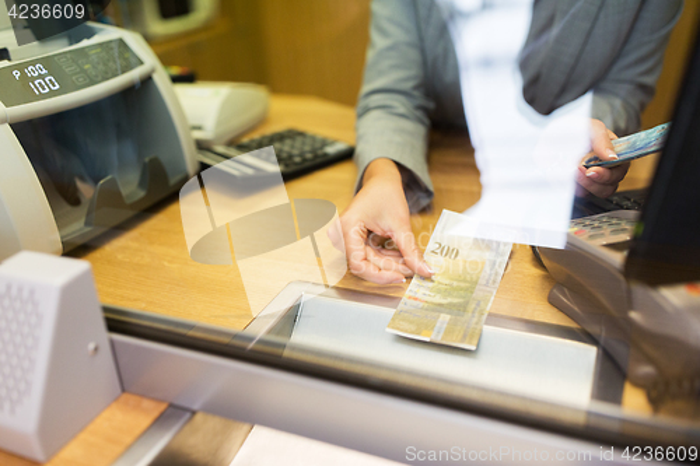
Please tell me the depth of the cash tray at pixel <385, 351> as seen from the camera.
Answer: 19.9 in.
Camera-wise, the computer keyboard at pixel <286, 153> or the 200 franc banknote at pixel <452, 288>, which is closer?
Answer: The 200 franc banknote.
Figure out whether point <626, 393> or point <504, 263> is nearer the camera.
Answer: Point <626, 393>.
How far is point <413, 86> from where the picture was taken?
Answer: 34.2 in.
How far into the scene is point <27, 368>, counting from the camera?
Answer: 19.2 in.
